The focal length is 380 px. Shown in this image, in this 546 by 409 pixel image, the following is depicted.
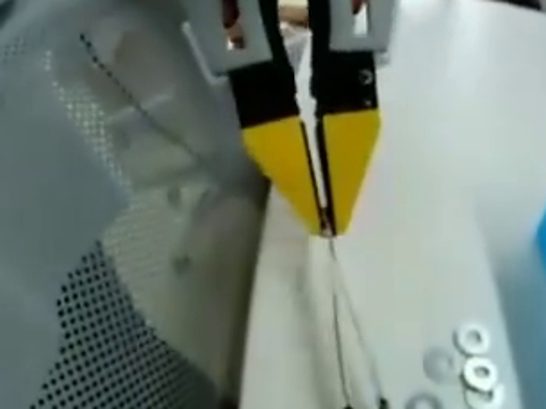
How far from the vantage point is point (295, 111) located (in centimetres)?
13.4

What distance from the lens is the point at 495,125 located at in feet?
0.786

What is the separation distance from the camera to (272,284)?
16.7cm

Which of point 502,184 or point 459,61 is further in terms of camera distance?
point 459,61

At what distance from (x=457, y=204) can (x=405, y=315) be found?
77mm

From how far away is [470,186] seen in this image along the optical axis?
0.196m

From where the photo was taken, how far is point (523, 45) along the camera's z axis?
1.229ft

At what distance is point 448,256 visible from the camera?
0.538ft

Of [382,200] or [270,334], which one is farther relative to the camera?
[382,200]

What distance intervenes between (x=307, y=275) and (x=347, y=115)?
2.92 inches

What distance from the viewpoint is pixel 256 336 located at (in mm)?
149

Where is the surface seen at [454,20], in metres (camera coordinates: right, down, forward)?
(0.227, -0.265, 0.435)

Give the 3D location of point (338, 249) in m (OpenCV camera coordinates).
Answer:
(0.031, 0.021, 0.176)

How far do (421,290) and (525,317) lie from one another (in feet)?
0.165

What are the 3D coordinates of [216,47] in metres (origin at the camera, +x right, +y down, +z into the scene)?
(-0.023, -0.057, 0.129)

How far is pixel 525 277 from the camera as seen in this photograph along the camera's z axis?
0.486ft

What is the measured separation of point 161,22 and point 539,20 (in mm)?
626

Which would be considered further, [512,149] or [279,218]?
[512,149]

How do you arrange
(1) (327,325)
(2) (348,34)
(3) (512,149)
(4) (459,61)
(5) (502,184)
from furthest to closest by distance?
(4) (459,61) > (3) (512,149) > (5) (502,184) > (1) (327,325) > (2) (348,34)

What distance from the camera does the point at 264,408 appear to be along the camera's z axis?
0.127 metres

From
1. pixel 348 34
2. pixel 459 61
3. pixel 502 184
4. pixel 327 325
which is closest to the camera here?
pixel 348 34

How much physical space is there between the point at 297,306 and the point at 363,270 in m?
0.035
